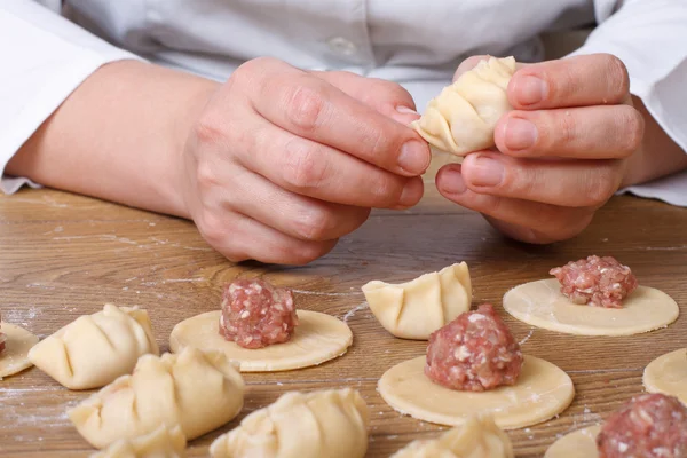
distance camera the pink minced meat seen at (474, 353)
(in centimetres) No need to be exact. Just the number.

55

distance camera the rolled dough disc seen at (460, 405)
(in centimetres) No need to be exact. Just the number.

55

distance camera the raw dumpling seen at (164, 397)
(in centimetres) No need to be exact. Just the number.

53

distance camera the dumpling held in hands seen at (468, 109)
(in centimetres) No need to be exact. Just the number.

61

Grasp planning: width of the pink minced meat seen at (474, 353)? (in centimetres) No need to be exact. Just the number.

4

